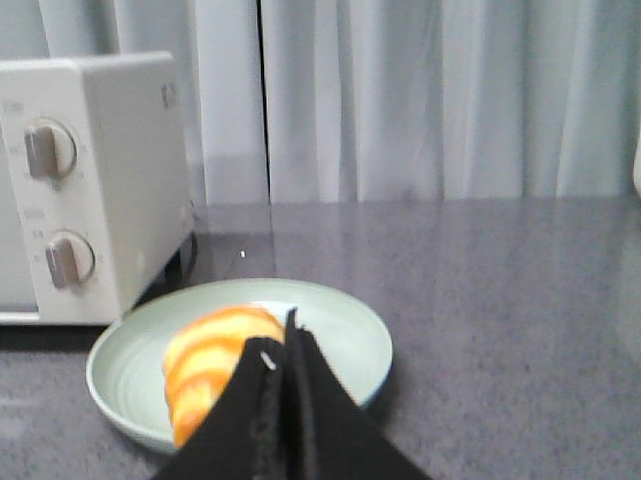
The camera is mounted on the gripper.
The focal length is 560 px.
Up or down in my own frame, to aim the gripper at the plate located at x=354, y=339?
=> Down.
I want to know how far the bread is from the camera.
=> 302 mm.
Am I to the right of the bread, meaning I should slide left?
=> Yes.
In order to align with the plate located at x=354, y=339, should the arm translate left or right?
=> Right.
